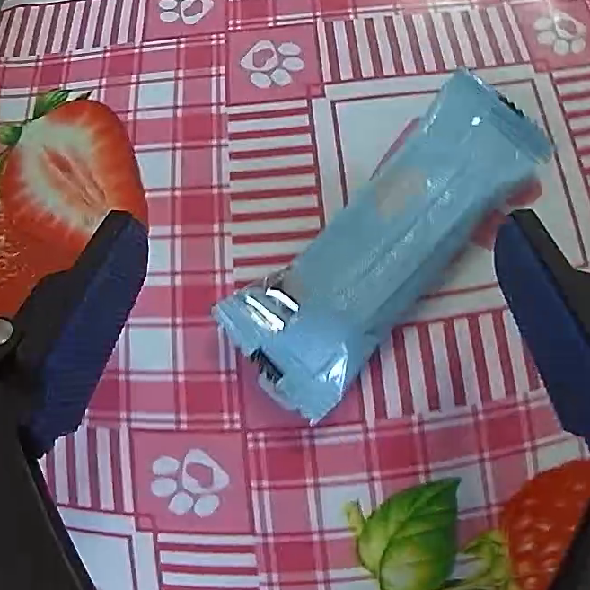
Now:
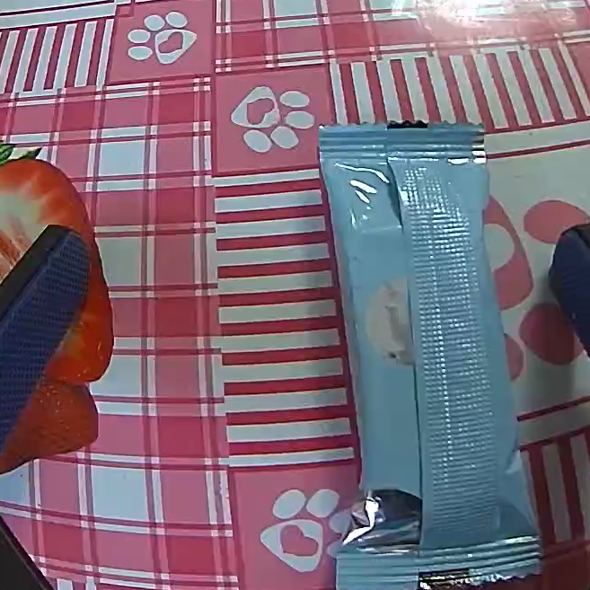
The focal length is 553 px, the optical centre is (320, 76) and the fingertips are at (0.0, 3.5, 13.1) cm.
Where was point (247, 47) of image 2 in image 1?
[253, 10]
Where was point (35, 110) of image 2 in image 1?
[86, 63]
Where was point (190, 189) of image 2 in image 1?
[209, 115]
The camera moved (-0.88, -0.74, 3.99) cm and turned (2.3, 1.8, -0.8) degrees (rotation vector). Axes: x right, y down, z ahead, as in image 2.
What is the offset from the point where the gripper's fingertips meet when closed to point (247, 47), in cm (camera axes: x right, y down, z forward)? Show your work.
Same point in image 1: (253, 10)
Lens distortion: small
With the camera's turn undone = (253, 10) rotated by (-2.3, -1.8, 0.8) degrees = (236, 31)
Shift in y = 31 - 47 = -16 px
Pixels from centre = 31 - 76 = -45 px
Depth = (focal length × move down - pixels from centre × move ahead) / shift = (553 × (-0.74) - (-45) × 3.99) / (-16) = (-409.22 - (-179.55)) / (-16) = -229.67 / (-16) = 14.4 cm
Right of the camera = (x - centre x) × depth / focal length = (247 - 320) × 14.4 / 553 = -1.9 cm
Down from the camera = (y - centre y) × depth / focal length = (47 - 76) × 14.4 / 553 = -0.8 cm
From the fingertips = (right, down, depth) - fingertips = (-1.9, -0.8, 14.4) - (0.0, 3.5, 13.1) = (-1.9, -4.3, 1.3) cm
If I closed now, would that point be between the fingertips? no
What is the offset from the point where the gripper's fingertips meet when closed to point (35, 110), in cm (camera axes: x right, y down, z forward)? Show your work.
Same point in image 1: (86, 63)
Lens distortion: too large to triangulate
Depth ≈ 13.1 cm
Right of the camera ≈ -7.5 cm
Down from the camera ≈ 0.9 cm
From the fingertips = (right, down, depth) - fingertips = (-7.5, 0.9, 13.1) - (0.0, 3.5, 13.1) = (-7.5, -2.6, 0.0) cm
If I closed now, would that point be between the fingertips? no
